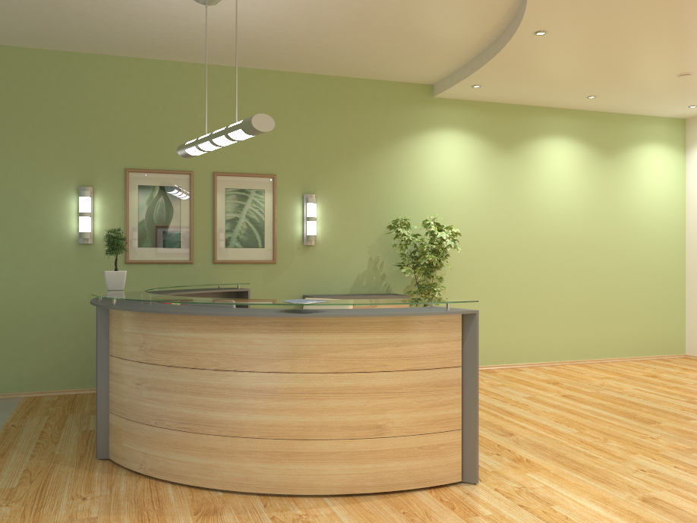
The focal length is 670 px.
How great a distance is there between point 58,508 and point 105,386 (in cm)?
102

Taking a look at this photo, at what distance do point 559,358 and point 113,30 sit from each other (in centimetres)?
649

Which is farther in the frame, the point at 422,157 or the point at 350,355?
the point at 422,157

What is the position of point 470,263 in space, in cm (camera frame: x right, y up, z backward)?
(151, -2, -833)

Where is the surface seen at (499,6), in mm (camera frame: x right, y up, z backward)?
(1265, 2131, -5601)

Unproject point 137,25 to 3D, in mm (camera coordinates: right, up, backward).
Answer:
(-1914, 2138, -6092)

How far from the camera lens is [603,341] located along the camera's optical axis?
898 cm

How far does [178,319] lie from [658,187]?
751 cm

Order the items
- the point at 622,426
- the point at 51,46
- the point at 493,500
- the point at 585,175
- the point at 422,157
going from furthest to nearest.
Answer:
the point at 585,175, the point at 422,157, the point at 51,46, the point at 622,426, the point at 493,500

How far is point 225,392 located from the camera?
13.1ft

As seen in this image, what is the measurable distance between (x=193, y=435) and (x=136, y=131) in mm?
4056

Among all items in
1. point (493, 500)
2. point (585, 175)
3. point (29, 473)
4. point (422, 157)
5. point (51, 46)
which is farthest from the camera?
point (585, 175)

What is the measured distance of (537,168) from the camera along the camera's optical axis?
340 inches

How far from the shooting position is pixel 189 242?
726 centimetres

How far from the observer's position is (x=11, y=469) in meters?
4.47

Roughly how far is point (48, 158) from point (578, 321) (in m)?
6.66

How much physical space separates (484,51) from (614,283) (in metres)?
3.97

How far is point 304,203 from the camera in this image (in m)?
7.63

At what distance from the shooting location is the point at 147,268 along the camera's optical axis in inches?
280

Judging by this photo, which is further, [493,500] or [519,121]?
[519,121]

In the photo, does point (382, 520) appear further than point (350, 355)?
No

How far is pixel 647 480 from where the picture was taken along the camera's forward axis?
423cm

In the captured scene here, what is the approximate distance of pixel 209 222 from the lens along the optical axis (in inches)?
288
